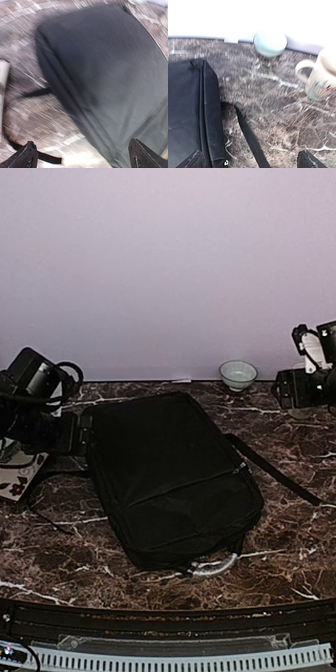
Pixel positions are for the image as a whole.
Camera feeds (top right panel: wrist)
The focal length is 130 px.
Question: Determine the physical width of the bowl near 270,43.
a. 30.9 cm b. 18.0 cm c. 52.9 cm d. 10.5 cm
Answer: d

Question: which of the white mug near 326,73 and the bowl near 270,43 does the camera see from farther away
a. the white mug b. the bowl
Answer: b

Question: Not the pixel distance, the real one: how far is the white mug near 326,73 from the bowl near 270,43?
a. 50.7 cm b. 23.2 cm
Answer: b

